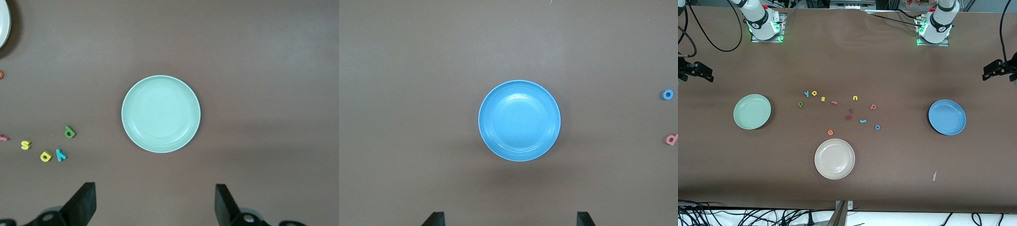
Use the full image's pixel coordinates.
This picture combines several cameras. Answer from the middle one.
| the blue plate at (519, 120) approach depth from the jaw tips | 39 centimetres. |
